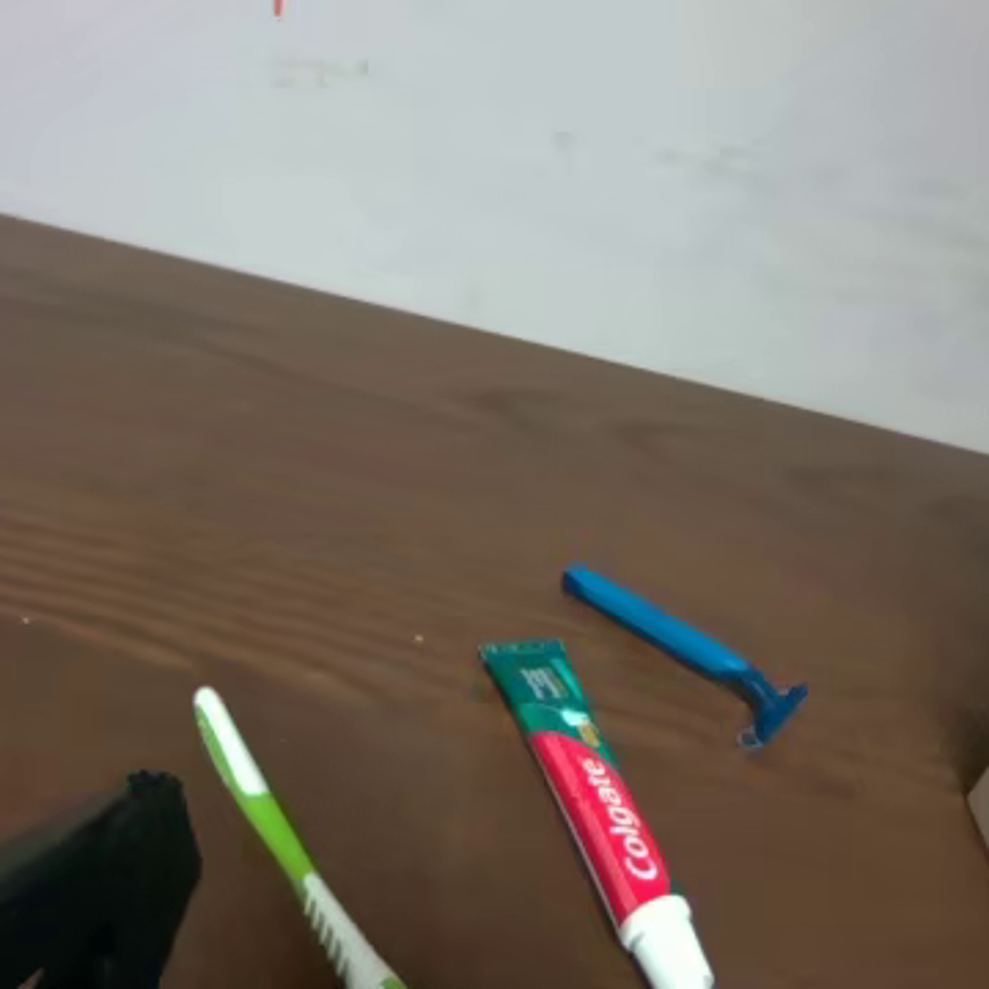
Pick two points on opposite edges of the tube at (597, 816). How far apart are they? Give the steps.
True span ≈ 2.2 cm
Edge pixels: (570, 830), (632, 800)
Apparent span = √((632 - 570)² + (830 - 800)²) = 69 px
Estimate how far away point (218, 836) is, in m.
0.259
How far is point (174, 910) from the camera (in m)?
0.093
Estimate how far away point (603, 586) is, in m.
0.385
